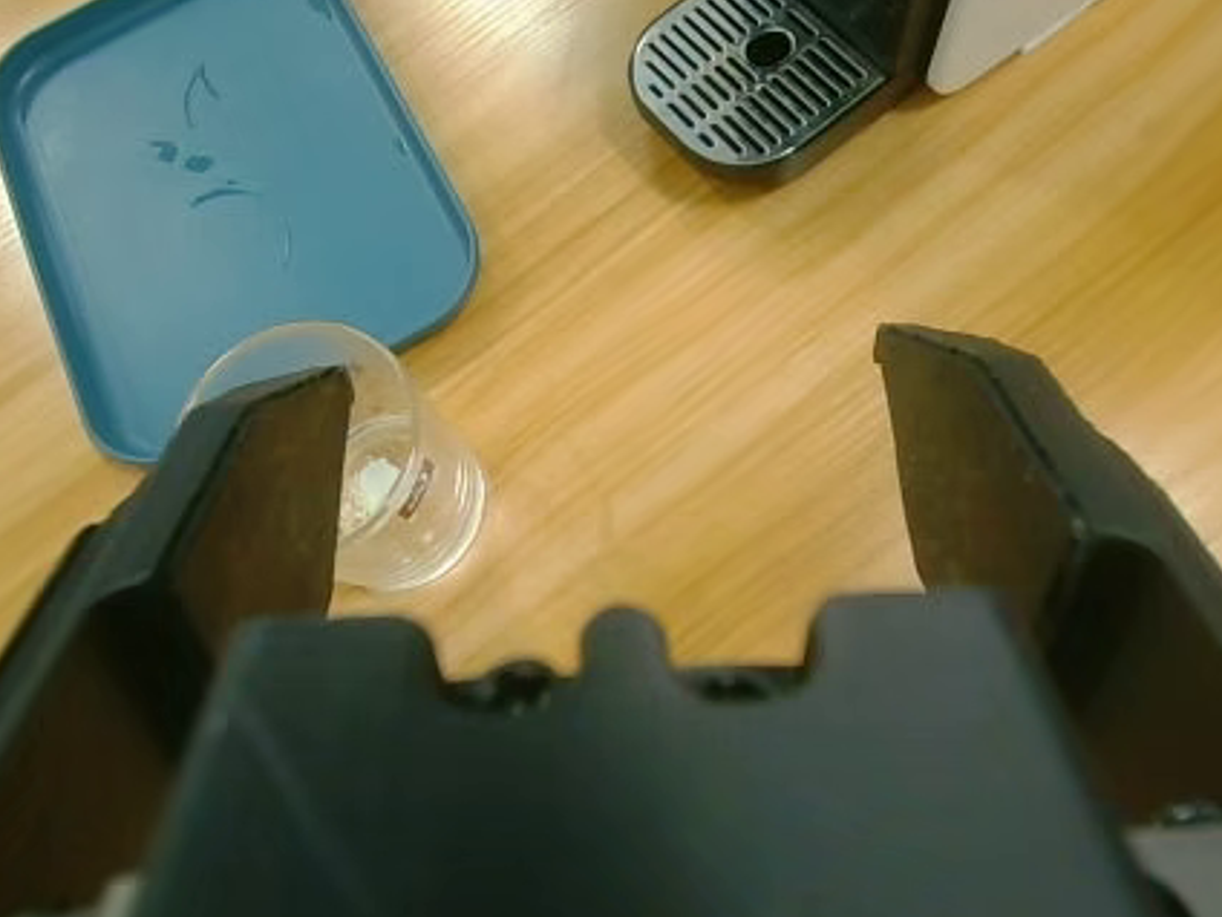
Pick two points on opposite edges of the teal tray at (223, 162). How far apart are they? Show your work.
Actual size ≈ 17.2 cm
Edge pixels: (32, 269), (401, 99)
Size in pixels = √((401 - 32)² + (269 - 99)²) = 406 px
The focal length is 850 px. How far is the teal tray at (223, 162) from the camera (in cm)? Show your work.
Depth = focal length × actual size / size in pixels = 850 × 17.2 / 406 = 36.0 cm
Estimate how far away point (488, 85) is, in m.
0.373
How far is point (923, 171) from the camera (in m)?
0.335
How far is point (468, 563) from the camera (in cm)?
30.9
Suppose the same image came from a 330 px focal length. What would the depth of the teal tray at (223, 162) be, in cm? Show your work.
Depth = focal length × actual size / size in pixels = 330 × 17.2 / 406 = 14.0 cm
